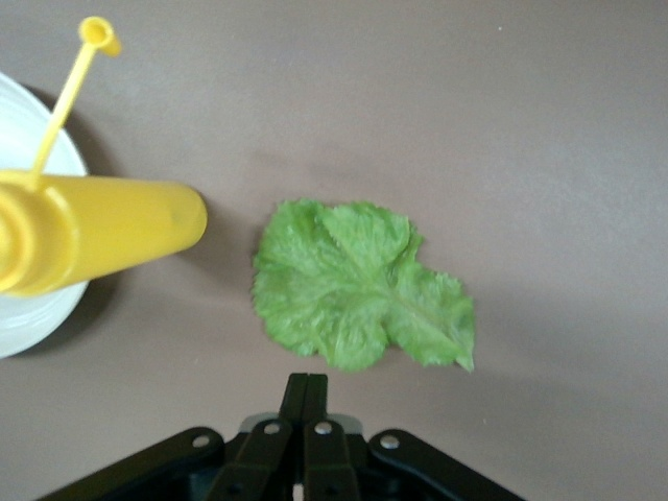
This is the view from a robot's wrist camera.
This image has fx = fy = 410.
Q1. How wide is the lettuce located at (341, 289) from the gripper's point of view? Give it in inches. Roughly is fine. Answer in a sentence.
A1. The physical width of the lettuce located at (341, 289) comes out to 5 in.

